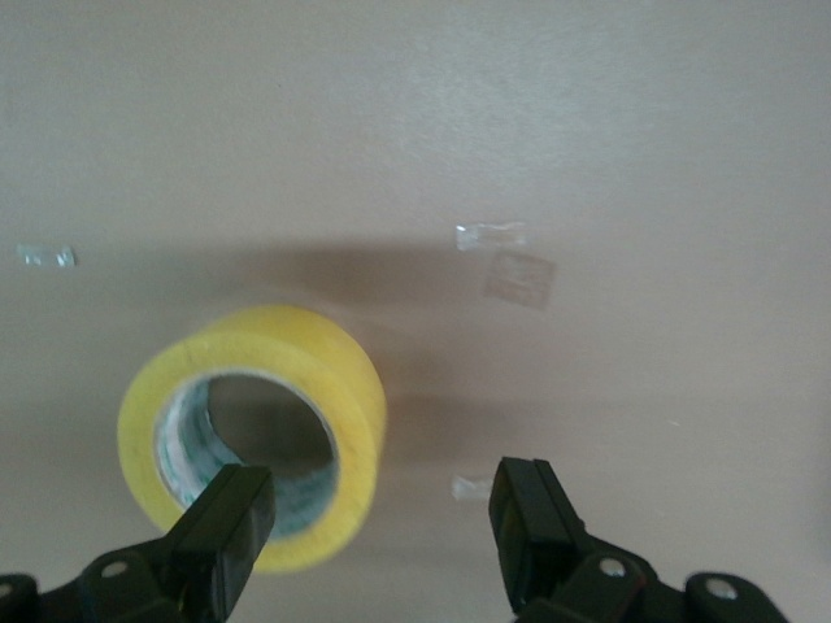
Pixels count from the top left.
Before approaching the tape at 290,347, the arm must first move 3.8 cm to the left and 4.3 cm up.
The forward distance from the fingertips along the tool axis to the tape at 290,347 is 3.4 cm.
